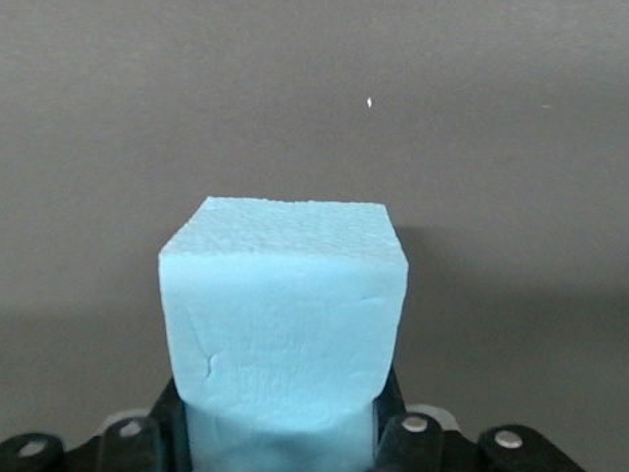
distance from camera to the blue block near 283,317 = 4.8 inches.
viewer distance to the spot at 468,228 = 8.6 inches.
